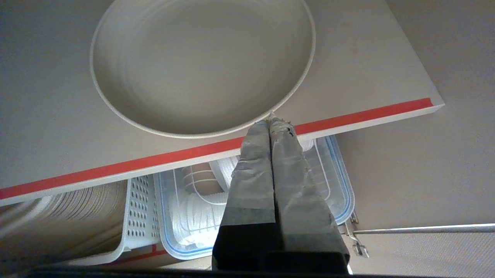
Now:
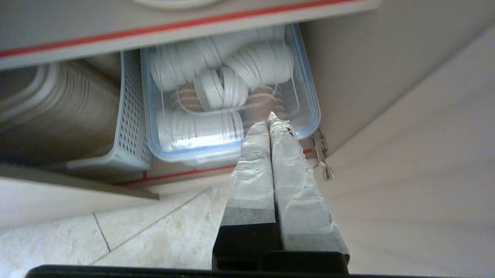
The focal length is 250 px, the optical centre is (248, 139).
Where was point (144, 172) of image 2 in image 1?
[154, 246]
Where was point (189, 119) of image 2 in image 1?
[206, 209]
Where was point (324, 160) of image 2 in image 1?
[354, 233]
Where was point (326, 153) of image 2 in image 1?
[357, 228]
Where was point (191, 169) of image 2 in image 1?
hidden
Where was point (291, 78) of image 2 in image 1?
[313, 147]
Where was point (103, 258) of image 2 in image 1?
out of view
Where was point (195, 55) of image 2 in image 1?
hidden
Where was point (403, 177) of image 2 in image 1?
out of view
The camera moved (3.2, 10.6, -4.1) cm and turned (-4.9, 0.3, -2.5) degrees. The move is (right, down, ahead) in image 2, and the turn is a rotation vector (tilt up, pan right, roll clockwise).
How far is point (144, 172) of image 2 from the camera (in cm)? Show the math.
In image 1: (154, 246)
Lens distortion: small
Corrected for the turn = (154, 246) rotated by (4.9, -0.3, 2.5) degrees = (151, 218)
Shift in y = 218 - 172 = 46 px
Pixels from centre = 218 - 139 = 79 px
Depth = (focal length * move down - pixels from centre * move ahead) / shift = (250 * 10.6 - 79 * (-4.1)) / 46 = (2650 - (-323.9)) / 46 = 2973.9 / 46 = 64.7 cm
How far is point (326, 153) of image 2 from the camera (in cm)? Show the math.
In image 1: (357, 228)
Lens distortion: small
Corrected for the turn = (357, 228) rotated by (4.9, -0.3, 2.5) degrees = (349, 209)
Shift in y = 209 - 153 = 56 px
Pixels from centre = 209 - 139 = 70 px
Depth = (focal length * move down - pixels from centre * move ahead) / shift = (250 * 10.6 - 70 * (-4.1)) / 56 = (2650 - (-287)) / 56 = 2937 / 56 = 52.4 cm
